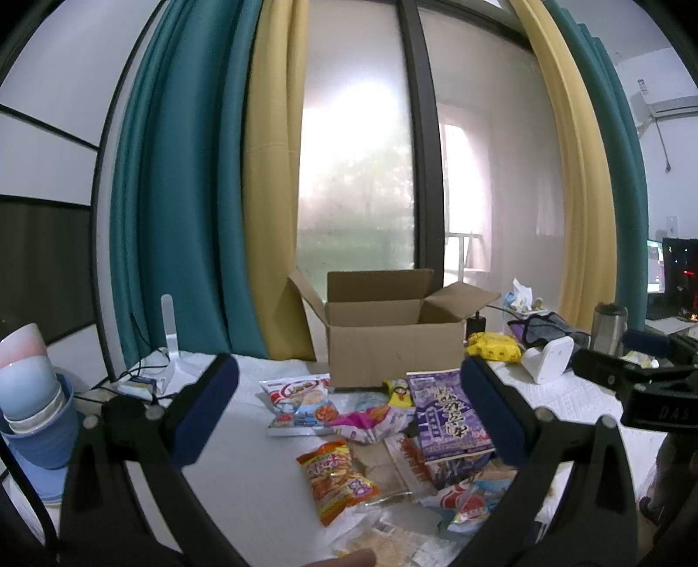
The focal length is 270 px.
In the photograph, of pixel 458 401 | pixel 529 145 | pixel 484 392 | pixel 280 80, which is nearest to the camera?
pixel 484 392

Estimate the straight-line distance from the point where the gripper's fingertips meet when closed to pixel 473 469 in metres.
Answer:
0.23

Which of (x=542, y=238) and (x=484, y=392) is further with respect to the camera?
(x=542, y=238)

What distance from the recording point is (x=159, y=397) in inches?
14.28

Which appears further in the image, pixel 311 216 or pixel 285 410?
pixel 311 216

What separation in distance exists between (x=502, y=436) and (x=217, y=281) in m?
0.60

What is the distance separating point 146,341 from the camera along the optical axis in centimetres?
51.2

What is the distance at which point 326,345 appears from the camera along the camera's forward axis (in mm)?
711

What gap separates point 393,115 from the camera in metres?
0.70

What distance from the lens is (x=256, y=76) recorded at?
1.420 feet

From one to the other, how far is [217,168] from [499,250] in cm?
85.3

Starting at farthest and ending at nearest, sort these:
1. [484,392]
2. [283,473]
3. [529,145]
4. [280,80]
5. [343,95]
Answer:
1. [529,145]
2. [343,95]
3. [280,80]
4. [283,473]
5. [484,392]

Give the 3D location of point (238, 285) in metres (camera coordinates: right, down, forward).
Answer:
(-0.233, 0.009, 0.539)

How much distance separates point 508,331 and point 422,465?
1.527ft

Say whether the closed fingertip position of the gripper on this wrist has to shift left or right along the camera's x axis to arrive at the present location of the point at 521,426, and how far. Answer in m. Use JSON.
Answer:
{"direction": "right", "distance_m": 0.053}

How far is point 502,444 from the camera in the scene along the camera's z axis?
0.07m

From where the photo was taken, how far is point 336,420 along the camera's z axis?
12.21 inches

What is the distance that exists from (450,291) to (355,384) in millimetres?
373

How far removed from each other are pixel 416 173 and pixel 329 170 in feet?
0.84

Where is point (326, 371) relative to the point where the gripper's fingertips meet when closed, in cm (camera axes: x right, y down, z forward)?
(-4.7, 16.4, 43.6)

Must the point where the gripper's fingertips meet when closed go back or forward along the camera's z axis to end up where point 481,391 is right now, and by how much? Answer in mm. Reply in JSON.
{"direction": "back", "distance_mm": 44}

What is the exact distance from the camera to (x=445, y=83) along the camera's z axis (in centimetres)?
67.4

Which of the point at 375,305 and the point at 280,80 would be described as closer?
the point at 280,80

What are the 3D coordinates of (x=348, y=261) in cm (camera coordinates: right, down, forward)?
(0.4, -5.6, 73.6)

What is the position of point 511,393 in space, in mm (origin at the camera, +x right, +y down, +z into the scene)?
(56, 39, 74)

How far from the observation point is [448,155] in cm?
71.4

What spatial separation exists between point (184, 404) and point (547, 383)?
2.004ft
